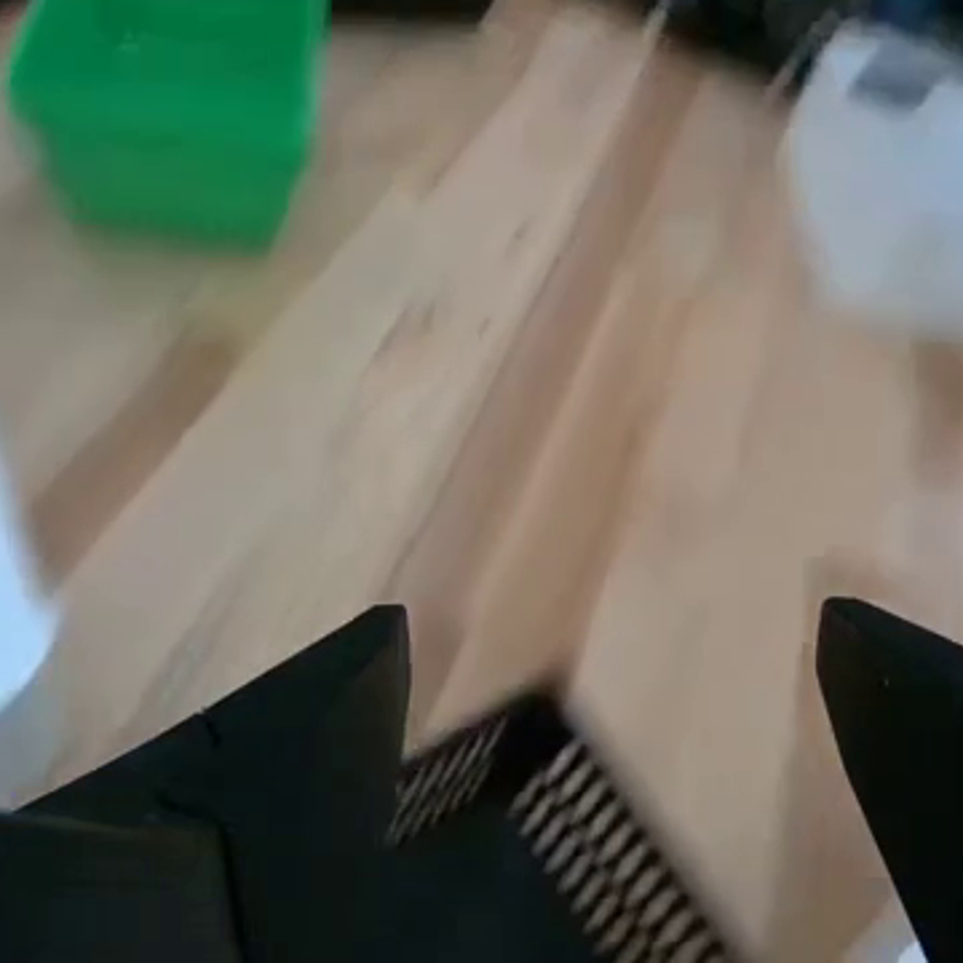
- forward fingertip travel left to the black basket @ x=528, y=846: 0.13 m.
- the black basket @ x=528, y=846 offset above or below gripper aim (wrist camera): Down by 0.15 m.
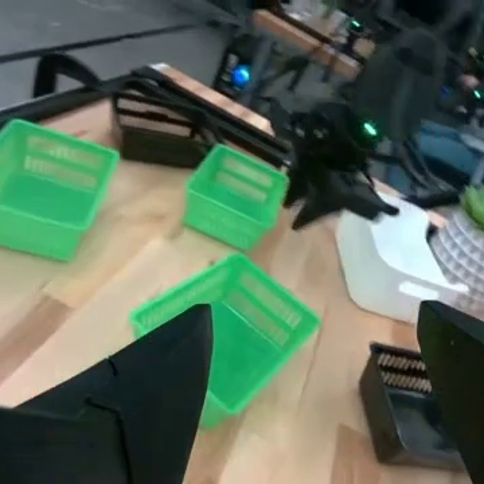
- forward fingertip travel left to the white basket @ x=394, y=276: 0.39 m.
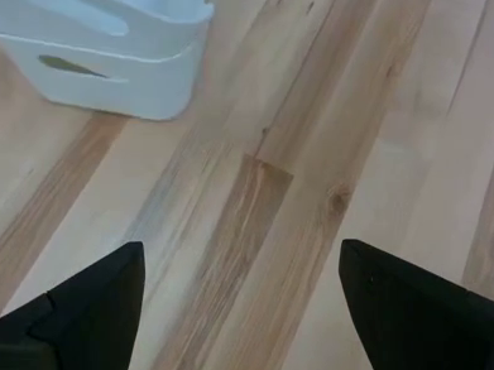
- forward fingertip travel left to the white basket @ x=129, y=85: 0.17 m.
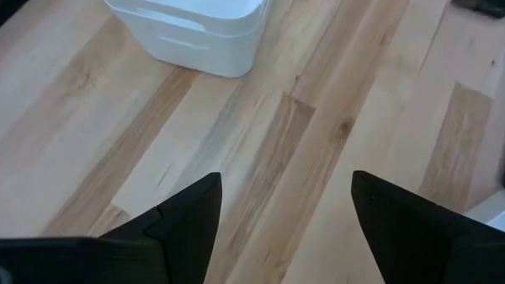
- forward fingertip travel left to the white basket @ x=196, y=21: 0.14 m.
